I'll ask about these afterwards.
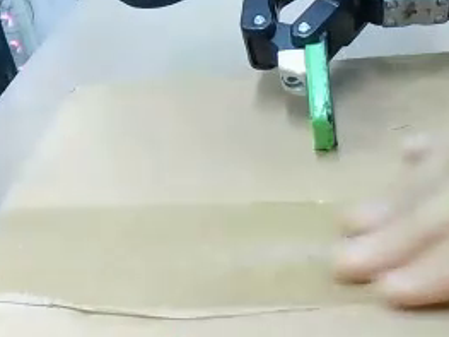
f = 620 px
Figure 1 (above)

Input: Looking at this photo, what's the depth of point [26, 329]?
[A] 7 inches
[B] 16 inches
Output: A
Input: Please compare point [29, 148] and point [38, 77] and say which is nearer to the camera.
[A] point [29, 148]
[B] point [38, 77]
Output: A
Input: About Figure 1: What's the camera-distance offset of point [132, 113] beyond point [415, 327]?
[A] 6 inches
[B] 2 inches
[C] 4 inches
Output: A
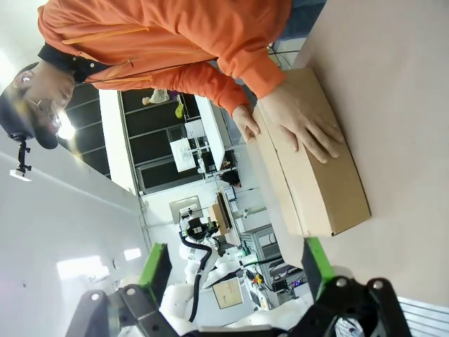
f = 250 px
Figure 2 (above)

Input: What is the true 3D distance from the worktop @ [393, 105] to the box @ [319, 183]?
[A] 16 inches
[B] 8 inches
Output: B
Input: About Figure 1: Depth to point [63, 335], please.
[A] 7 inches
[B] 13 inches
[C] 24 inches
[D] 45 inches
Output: A
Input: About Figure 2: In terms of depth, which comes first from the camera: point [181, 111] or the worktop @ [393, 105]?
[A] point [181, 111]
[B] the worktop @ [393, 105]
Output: B
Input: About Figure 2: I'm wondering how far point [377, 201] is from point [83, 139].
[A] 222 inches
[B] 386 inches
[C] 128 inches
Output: A
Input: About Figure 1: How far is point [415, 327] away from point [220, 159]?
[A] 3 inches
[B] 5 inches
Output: B
